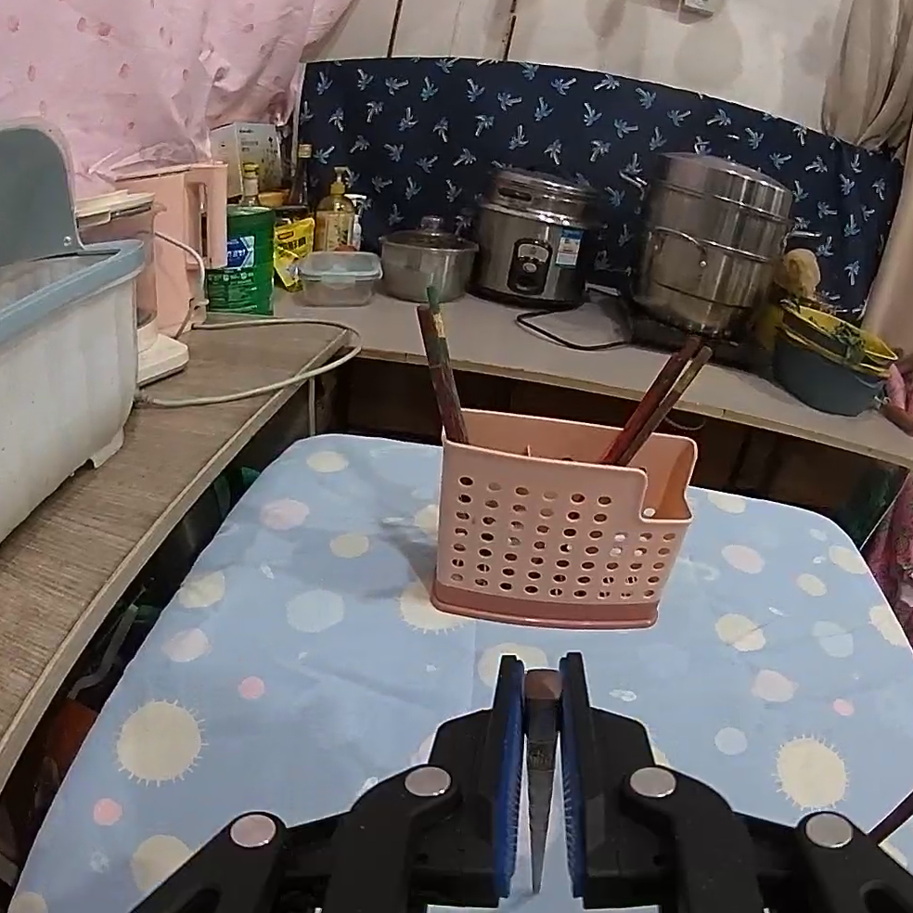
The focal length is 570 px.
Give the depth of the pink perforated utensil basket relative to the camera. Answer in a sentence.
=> In camera coordinates, the pink perforated utensil basket has a depth of 15.8 inches.
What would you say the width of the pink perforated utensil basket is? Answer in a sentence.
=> The width across the pink perforated utensil basket works out to 7.1 inches.
